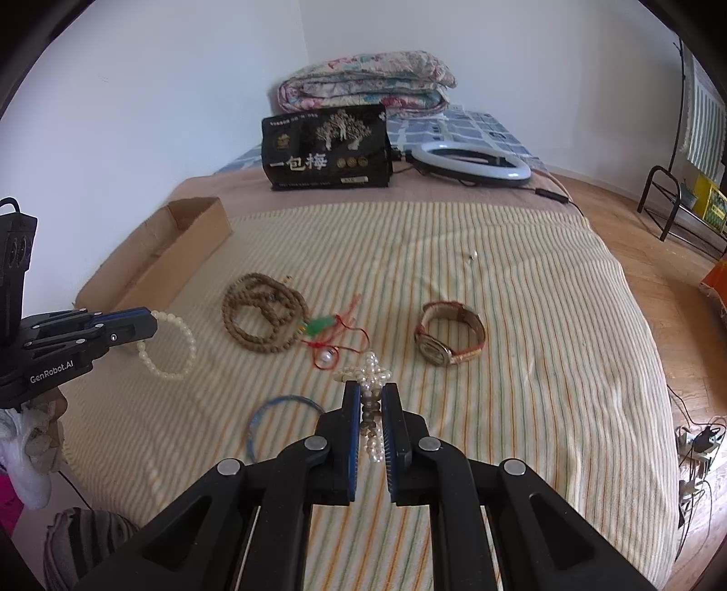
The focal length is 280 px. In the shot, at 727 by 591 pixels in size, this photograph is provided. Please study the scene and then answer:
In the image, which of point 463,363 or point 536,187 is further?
point 536,187

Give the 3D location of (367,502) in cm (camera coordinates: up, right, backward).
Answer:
(-12.5, 0.1, -15.8)

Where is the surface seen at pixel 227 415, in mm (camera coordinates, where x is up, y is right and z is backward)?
(-84, -117, -206)

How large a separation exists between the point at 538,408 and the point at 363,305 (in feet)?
0.60

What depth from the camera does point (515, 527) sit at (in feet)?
0.15

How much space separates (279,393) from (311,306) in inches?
3.76

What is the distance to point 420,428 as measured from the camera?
0.295 ft

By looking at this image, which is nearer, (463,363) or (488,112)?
(463,363)

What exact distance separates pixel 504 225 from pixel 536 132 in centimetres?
151.5

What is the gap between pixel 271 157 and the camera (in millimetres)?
439

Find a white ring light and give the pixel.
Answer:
(472, 162)

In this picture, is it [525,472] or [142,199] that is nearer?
[525,472]

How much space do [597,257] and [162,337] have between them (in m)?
0.57

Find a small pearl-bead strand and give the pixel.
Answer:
(369, 379)

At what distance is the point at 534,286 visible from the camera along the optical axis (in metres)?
0.27

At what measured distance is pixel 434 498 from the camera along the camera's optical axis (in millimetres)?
63

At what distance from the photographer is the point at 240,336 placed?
9.96 inches

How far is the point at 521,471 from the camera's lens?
0.06m

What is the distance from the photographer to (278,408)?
0.686 feet
